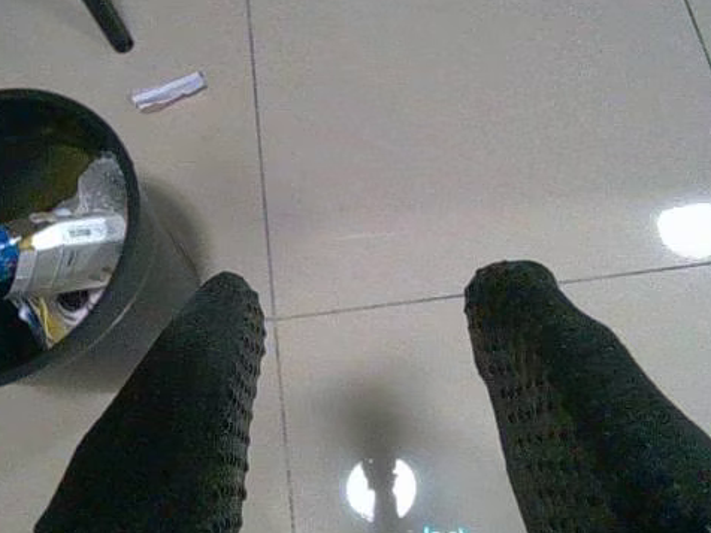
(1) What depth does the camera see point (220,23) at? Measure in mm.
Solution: 787 mm
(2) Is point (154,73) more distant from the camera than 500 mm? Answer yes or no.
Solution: yes
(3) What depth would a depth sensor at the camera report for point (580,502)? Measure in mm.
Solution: 68 mm
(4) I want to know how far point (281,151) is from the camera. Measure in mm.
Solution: 728 mm
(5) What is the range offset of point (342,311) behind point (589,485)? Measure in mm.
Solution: 601 mm
